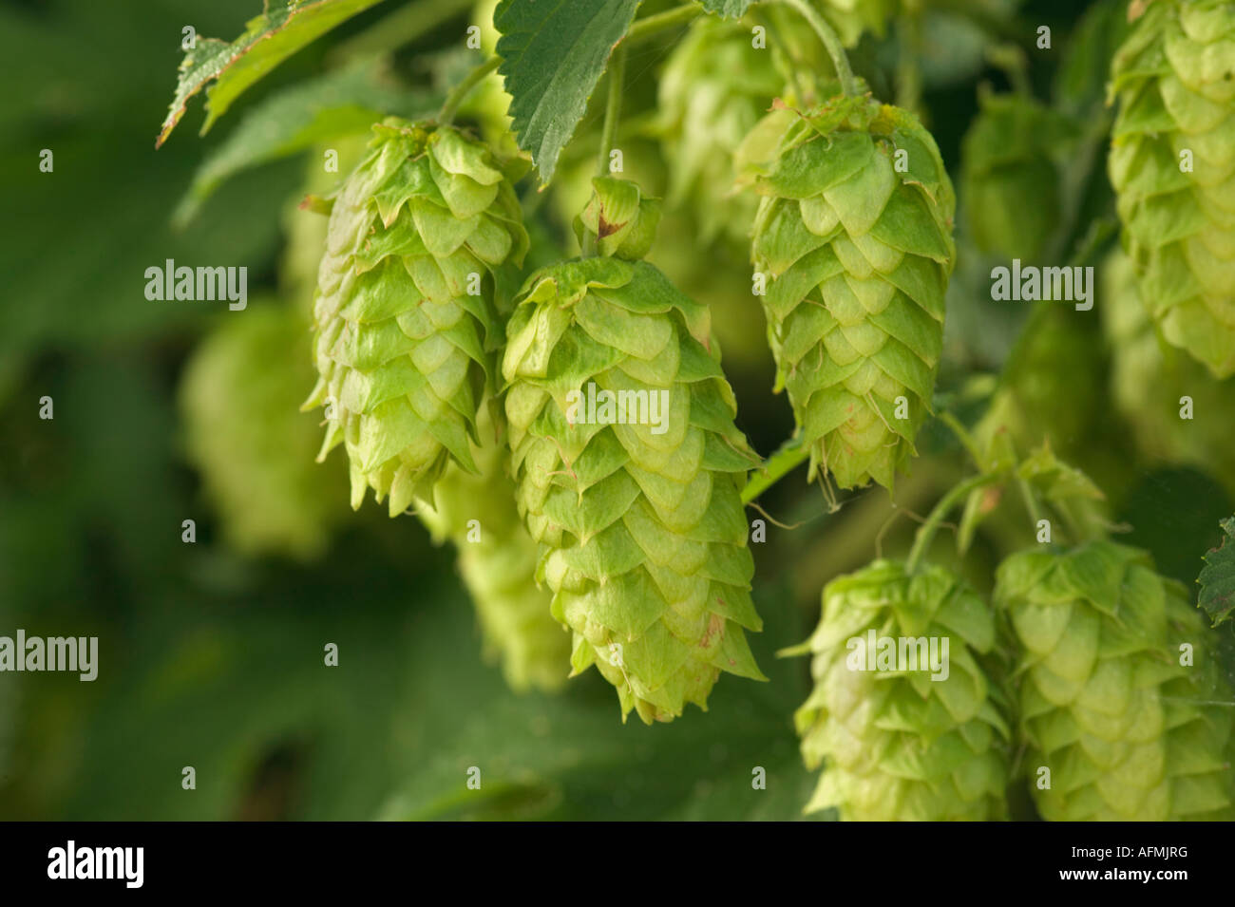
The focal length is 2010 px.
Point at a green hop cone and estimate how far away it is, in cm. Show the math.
Position in the image: (633, 479)
Edge pixels: (584, 260), (680, 712)
Size in the image = √((680 − 584)² + (712 − 260)²) = 462 px
Physical size ≈ 4.4 cm
Distance from the camera = focal length × physical size / size in the image = 2010 × 4.4 / 462 = 19.1 cm
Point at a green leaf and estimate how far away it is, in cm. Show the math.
Position in the image: (304, 123)
Edge pixels: (176, 210), (440, 94)
Size in the image = √((440 − 176)² + (210 − 94)²) = 288 px
Physical size ≈ 3.7 cm
Distance from the camera = focal length × physical size / size in the image = 2010 × 3.7 / 288 = 25.8 cm
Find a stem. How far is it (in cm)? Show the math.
Position in the image: (608, 128)
Edge pixels: (588, 256), (622, 42)
Size in the image = √((622 − 588)² + (256 − 42)²) = 217 px
Physical size ≈ 2.2 cm
Distance from the camera = focal length × physical size / size in the image = 2010 × 2.2 / 217 = 20.4 cm
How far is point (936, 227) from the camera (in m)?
0.194
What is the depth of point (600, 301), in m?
0.192
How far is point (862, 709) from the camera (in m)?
0.211
